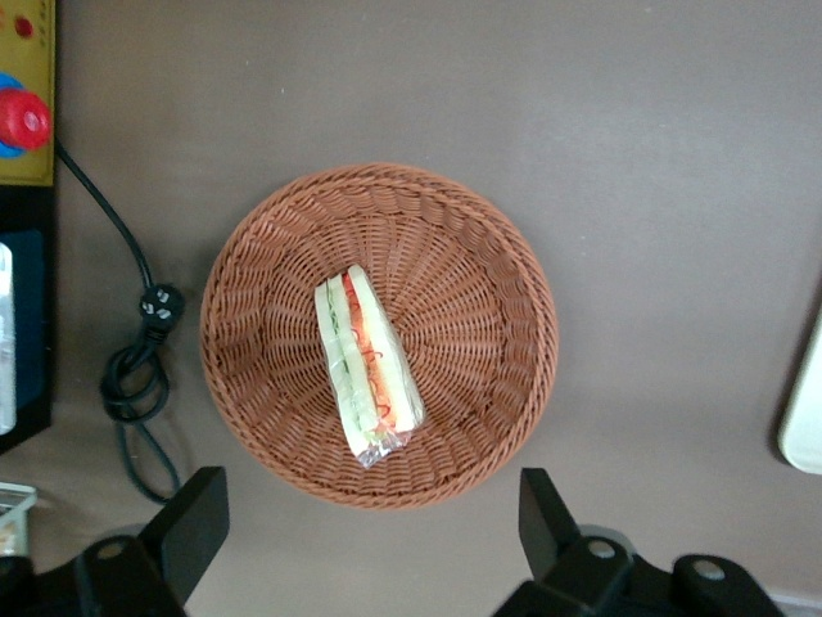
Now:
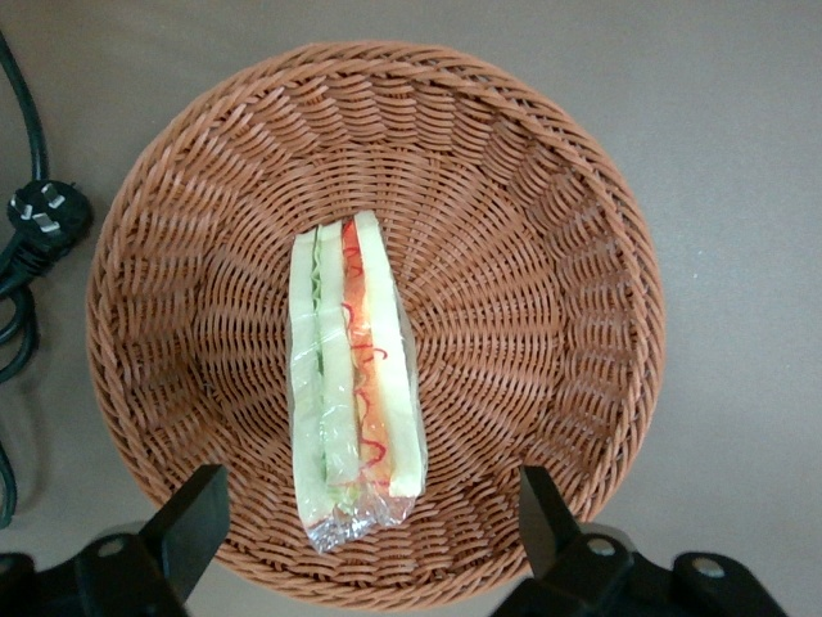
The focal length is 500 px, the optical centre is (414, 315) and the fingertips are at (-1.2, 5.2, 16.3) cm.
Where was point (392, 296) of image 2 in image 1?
[380, 318]
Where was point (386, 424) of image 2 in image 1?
[387, 394]
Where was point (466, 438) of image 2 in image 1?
[452, 391]
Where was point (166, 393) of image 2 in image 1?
[257, 401]
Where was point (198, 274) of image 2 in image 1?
[259, 322]
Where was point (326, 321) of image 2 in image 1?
[345, 342]
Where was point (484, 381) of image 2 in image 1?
[454, 352]
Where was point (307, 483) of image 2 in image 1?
[352, 434]
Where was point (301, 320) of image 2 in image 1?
[330, 343]
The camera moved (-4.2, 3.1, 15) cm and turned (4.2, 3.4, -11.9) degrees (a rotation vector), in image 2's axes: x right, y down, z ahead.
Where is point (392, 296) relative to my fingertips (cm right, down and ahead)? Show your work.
In image 1: (380, 318)
Lens distortion: small
Corrected for the turn = (380, 318) rotated by (-4.2, -3.4, 11.9) degrees = (346, 344)
Parallax in y = 344 - 296 = 48 px
Pixels from centre = 344 - 315 = 29 px
Depth = (focal length * move down - pixels from centre * move ahead) / parallax = (500 * 3.1 - 29 * 15) / 48 = (1550 - 435) / 48 = 1115 / 48 = 23.2 cm
Right of the camera = (x - centre x) * depth / focal length = (392 - 414) * 23.2 / 500 = -1.0 cm
Down from the camera = (y - centre y) * depth / focal length = (296 - 315) * 23.2 / 500 = -0.9 cm
Offset = (right, down, depth) - fingertips = (-1.0, -0.9, 23.2) - (-1.2, 5.2, 16.3) = (0.2, -6.1, 6.9) cm
Between the fingers? no
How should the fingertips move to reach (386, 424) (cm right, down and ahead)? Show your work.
In image 1: (387, 394)
Lens distortion: small
Corrected for the turn = (387, 394) rotated by (-4.2, -3.4, 11.9) degrees = (337, 422)
Parallax in x = 337 - 386 = -49 px
Pixels from centre = 337 - 414 = -77 px
Depth = (focal length * move right - pixels from centre * move ahead) / parallax = (500 * (-4.2) - (-77) * 15) / (-49) = (-2100 - (-1155)) / (-49) = -945 / (-49) = 19.3 cm
Right of the camera = (x - centre x) * depth / focal length = (386 - 414) * 19.3 / 500 = -1.1 cm
Down from the camera = (y - centre y) * depth / focal length = (424 - 315) * 19.3 / 500 = 4.2 cm
Offset = (right, down, depth) - fingertips = (-1.1, 4.2, 19.3) - (-1.2, 5.2, 16.3) = (0.1, -1.0, 3.0) cm
Between the fingers? no
